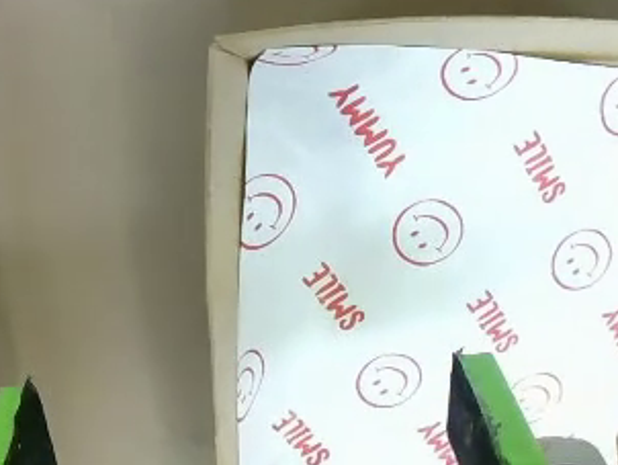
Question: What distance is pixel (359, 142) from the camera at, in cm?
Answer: About 17.0cm.

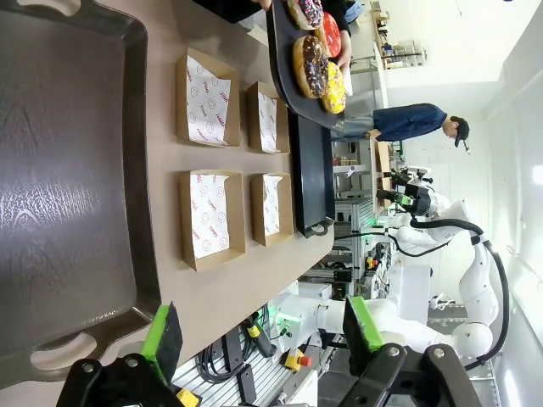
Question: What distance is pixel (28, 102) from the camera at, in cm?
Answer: About 23.1cm.

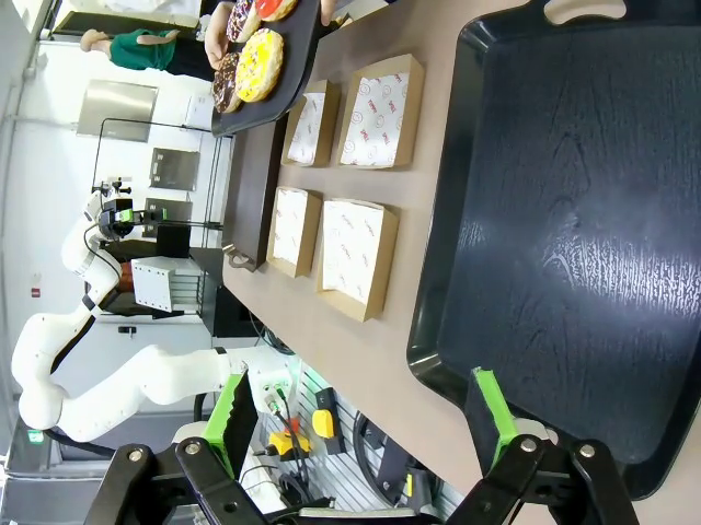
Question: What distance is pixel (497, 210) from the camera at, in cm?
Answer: About 35.0cm.

